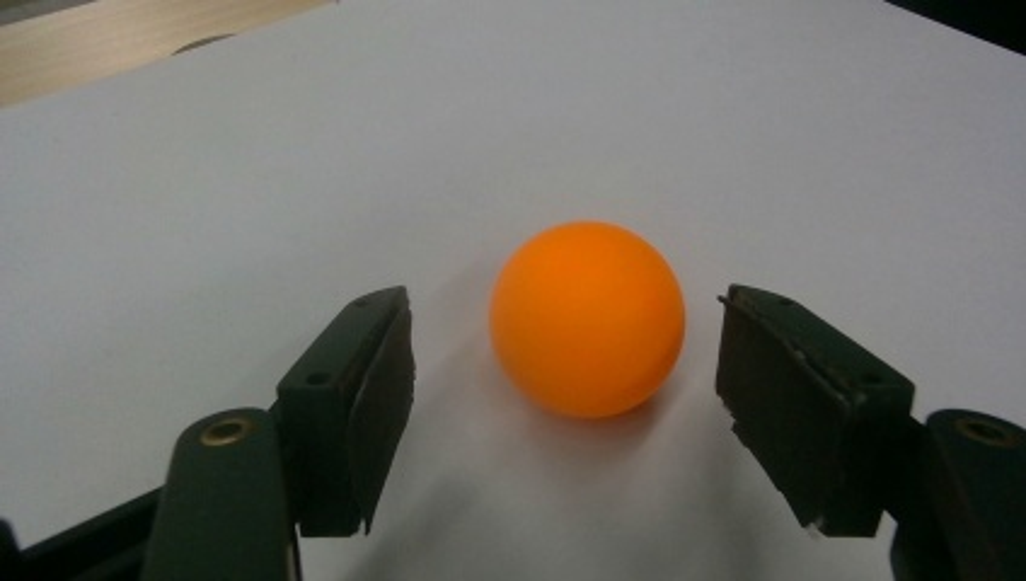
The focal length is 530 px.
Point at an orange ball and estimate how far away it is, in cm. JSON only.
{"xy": [586, 318], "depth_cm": 9.3}
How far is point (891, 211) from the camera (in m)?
0.162
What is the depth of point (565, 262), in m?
0.096
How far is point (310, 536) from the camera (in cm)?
6.8
